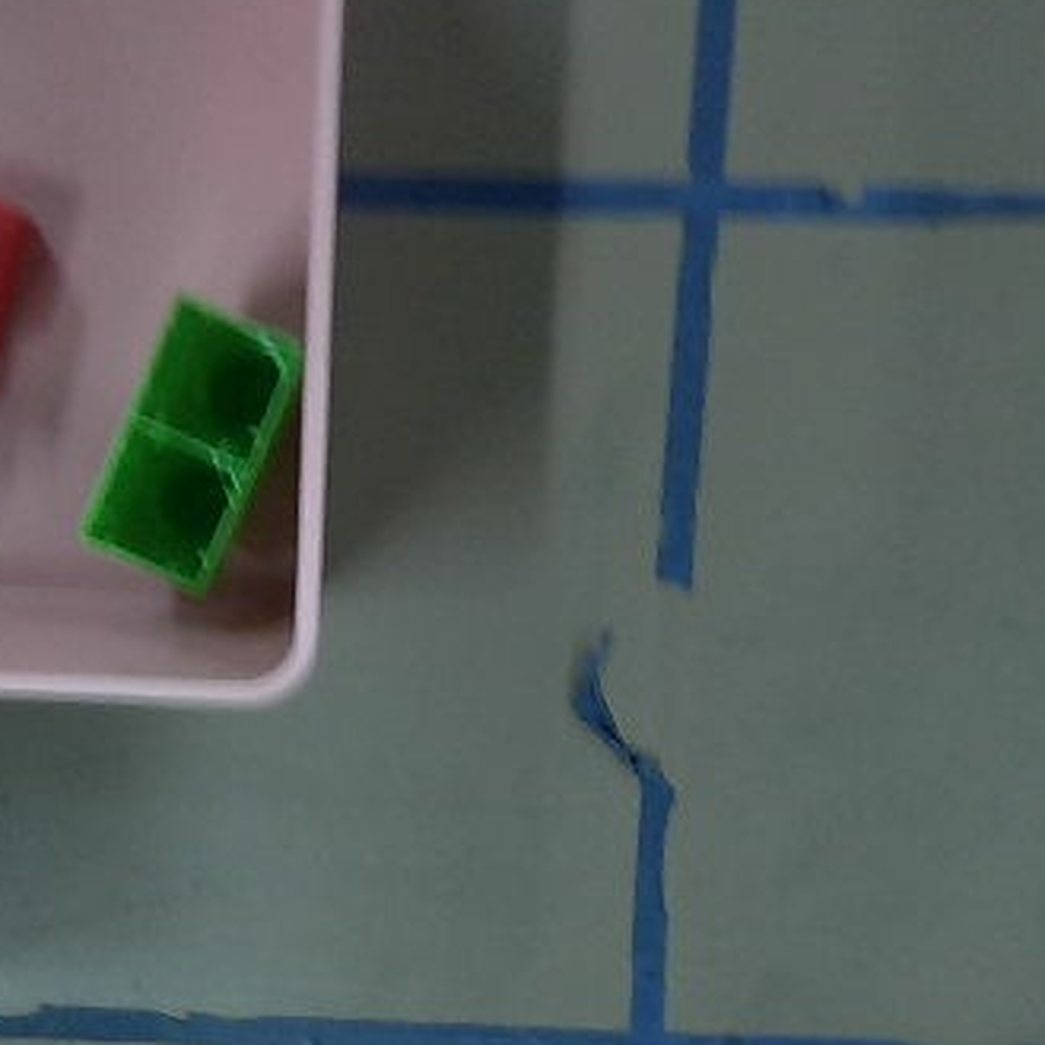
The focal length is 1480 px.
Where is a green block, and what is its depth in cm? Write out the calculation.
Position in the image: (214, 404)
Endpoints: (128, 416), (262, 474)
Size in the image = sqrt((262 - 128)^2 + (474 - 416)^2) = 146 px
True size: about 3.3 cm
Distance = focal length * true size / size in the image = 1480 * 3.3 / 146 = 33.5 cm
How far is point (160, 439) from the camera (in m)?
0.348
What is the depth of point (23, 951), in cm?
42.3
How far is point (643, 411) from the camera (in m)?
0.394
